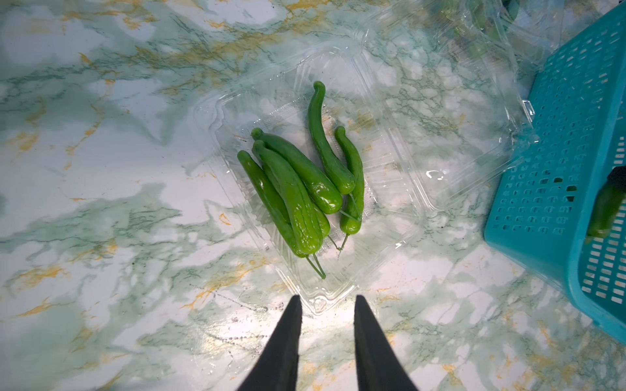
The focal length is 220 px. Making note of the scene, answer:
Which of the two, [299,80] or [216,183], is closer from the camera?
[216,183]

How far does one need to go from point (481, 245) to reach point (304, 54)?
30.6 cm

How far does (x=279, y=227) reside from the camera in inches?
7.71

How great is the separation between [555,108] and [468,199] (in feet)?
0.461

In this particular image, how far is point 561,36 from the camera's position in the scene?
0.341 metres

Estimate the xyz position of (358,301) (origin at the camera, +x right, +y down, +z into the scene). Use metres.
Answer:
(0.014, 0.045, 0.089)

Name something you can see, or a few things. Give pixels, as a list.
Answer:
- open clear container (230, 111)

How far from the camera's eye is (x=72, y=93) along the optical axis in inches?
6.62

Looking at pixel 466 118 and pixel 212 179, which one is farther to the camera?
pixel 466 118

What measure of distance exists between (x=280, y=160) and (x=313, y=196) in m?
0.041

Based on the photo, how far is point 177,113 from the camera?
0.618 feet

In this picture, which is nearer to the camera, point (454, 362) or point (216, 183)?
point (216, 183)

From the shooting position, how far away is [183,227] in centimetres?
18.8

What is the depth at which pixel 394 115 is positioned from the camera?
0.250m

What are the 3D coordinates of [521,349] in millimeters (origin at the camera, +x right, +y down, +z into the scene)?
(273, 215, 302)

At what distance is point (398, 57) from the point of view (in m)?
0.253

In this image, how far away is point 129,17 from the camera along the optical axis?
0.179 metres

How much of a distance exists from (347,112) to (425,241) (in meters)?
0.168
